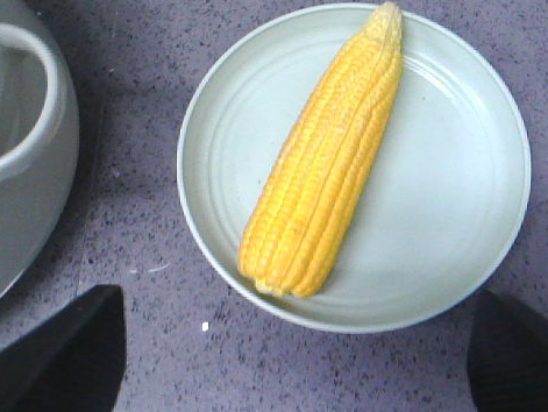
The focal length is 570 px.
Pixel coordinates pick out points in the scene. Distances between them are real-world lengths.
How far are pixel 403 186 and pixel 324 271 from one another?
7.8cm

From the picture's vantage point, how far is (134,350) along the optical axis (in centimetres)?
33.3

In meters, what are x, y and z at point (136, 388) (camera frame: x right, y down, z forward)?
(-0.074, 0.099, 0.327)

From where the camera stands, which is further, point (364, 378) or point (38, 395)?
point (364, 378)

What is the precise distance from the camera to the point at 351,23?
1.160 ft

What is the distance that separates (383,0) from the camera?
381mm

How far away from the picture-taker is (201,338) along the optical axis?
33.1 cm

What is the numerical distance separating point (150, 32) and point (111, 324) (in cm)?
31.3

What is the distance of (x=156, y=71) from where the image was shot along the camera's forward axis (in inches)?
15.00

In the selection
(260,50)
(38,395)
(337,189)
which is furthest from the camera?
(260,50)

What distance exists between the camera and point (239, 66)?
34.8 centimetres

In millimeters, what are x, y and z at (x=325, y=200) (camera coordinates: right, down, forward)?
(26, -2, 291)

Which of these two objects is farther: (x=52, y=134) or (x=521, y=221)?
(x=521, y=221)

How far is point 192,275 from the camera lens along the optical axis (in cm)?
34.1

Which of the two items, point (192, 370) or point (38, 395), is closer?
point (38, 395)

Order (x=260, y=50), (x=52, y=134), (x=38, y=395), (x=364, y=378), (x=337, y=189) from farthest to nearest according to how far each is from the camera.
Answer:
1. (x=260, y=50)
2. (x=364, y=378)
3. (x=337, y=189)
4. (x=52, y=134)
5. (x=38, y=395)

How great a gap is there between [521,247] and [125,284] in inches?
9.03

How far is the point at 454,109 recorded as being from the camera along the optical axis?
343 mm

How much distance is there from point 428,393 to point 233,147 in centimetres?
17.6

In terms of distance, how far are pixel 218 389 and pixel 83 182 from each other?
0.148 metres

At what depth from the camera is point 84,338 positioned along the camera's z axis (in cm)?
10.2

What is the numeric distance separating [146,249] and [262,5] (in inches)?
7.04

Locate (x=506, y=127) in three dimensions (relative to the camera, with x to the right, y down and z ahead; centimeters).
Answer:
(13.2, -4.5, 32.5)
